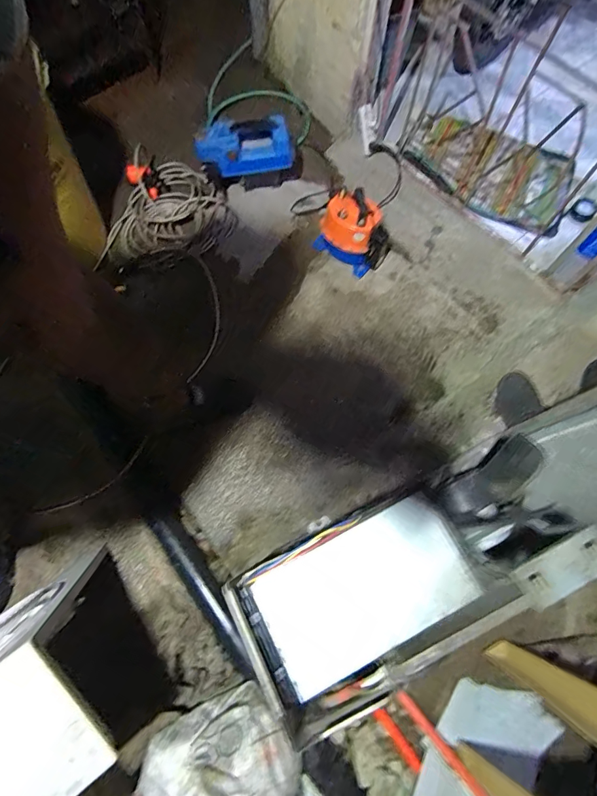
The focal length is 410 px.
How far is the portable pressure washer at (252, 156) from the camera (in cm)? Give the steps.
Edge pixels: (195, 151), (297, 151)
Real size ~ 34.5 cm
Size in the image = 297 - 195 = 102 px
Distance from the camera = focal length * real size / size in the image = 410 * 34.5 / 102 = 138.7 cm
